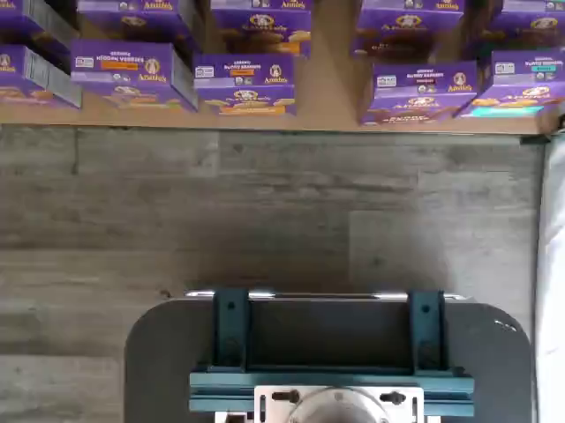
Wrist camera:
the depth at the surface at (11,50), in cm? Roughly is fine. about 73 centimeters
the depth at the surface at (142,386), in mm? about 672 millimeters
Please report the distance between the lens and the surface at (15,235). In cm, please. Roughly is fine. about 102 centimeters
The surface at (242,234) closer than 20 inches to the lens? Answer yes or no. no
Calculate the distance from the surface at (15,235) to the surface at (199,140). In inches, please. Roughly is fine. about 16 inches
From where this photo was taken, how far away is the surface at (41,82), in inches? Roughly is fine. about 31 inches
